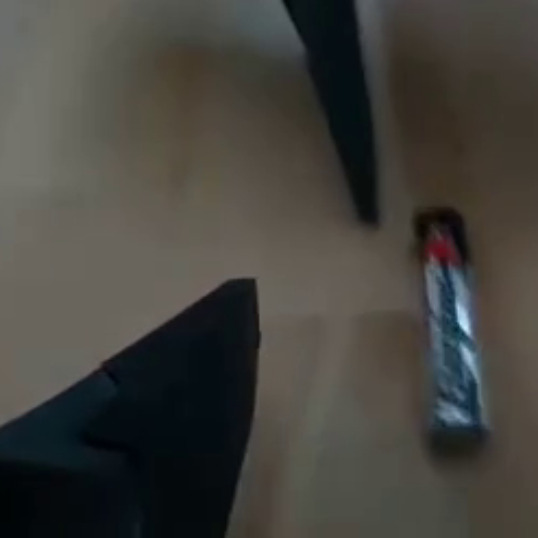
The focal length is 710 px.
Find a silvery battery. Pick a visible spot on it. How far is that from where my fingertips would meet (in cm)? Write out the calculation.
Where the fingertips would meet: at (404, 307), depth ≈ 10.9 cm
Silvery battery: at (456, 425), depth ≈ 11.0 cm
Forward = object depth - fingertip depth = 11.0 - 10.9 = 0.1 cm
Right of the fingertips ≈ 0.8 cm
Down from the fingertips ≈ 1.8 cm
Straight-line distance = sqrt(forward^2 + right^2 + down^2) = sqrt(0.1^2 + 0.8^2 + 1.8^2) = 2.0 cm
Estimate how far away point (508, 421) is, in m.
0.12
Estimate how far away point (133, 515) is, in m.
0.06
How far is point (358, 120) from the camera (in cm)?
13.7
